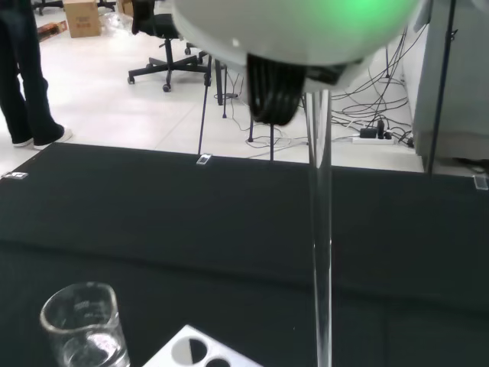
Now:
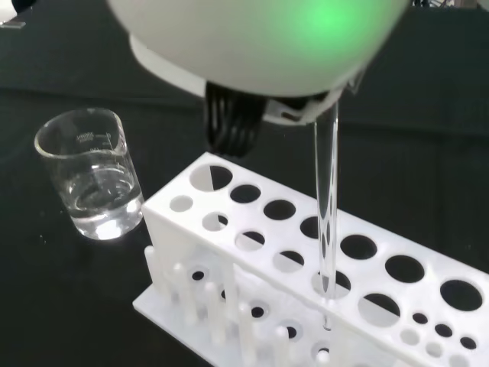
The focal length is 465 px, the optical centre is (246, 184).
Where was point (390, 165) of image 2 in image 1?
[344, 324]
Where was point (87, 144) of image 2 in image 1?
[83, 310]
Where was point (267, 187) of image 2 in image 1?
[237, 361]
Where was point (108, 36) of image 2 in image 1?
[103, 189]
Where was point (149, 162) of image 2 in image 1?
[134, 318]
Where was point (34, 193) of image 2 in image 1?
[29, 350]
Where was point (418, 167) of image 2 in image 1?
[368, 326]
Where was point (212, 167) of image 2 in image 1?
[190, 341]
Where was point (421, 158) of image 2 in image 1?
[371, 318]
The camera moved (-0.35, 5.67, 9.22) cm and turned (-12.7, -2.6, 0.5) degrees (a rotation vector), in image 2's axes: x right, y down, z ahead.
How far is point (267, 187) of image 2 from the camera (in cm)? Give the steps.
Same point in image 1: (237, 361)
Lens distortion: small
With the camera's turn undone = (237, 361) rotated by (12.7, 2.6, -0.5) degrees = (259, 250)
Parallax in y = 250 - 187 = 63 px
Pixels from centre = 250 - 184 = 66 px
Depth = (focal length × move down - pixels from centre × move ahead) / parallax = (465 × 5.67 - 66 × 9.22) / 63 = (2636.55 - 608.52) / 63 = 2028.03 / 63 = 32.2 cm
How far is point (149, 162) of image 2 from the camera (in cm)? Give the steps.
Same point in image 1: (134, 318)
Lens distortion: small
With the camera's turn undone = (134, 318) rotated by (12.7, 2.6, -0.5) degrees = (161, 211)
Parallax in y = 211 - 162 = 49 px
Pixels from centre = 211 - 184 = 27 px
Depth = (focal length × move down - pixels from centre × move ahead) / parallax = (465 × 5.67 - 27 × 9.22) / 49 = (2636.55 - 248.94) / 49 = 2387.61 / 49 = 48.7 cm
